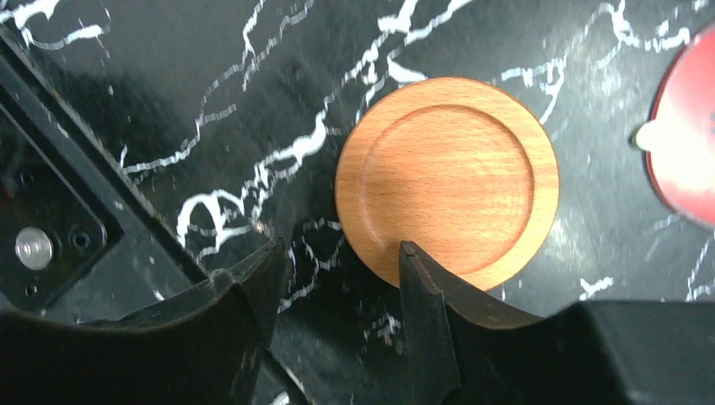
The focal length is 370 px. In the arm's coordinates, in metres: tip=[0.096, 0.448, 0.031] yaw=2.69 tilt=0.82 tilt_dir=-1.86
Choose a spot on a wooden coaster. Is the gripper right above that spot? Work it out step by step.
Wooden coaster: at (448, 180)
Spot straight below the gripper: (345, 243)
Gap right in the image ≈ 0.044 m
Gap up in the image ≈ 0.028 m
Image right, in the arm's axes = (cos(yaw), sin(yaw)) = (cos(2.69), sin(2.69)) = (-0.900, 0.436)
Image up, in the arm's axes = (-sin(yaw), cos(yaw)) = (-0.436, -0.900)
Move = gap right × image right + gap up × image up = 0.044 × (-0.900, 0.436) + 0.028 × (-0.436, -0.900) = (-0.052, -0.006) m
New position = tip + move = (0.096, 0.448) + (-0.052, -0.006) = (0.044, 0.442) m
Distance to move = √((-0.052)² + (-0.006)²) = 0.052 m
Lined up (within 0.02 m)? 0.052 ≥ 0.02, so no
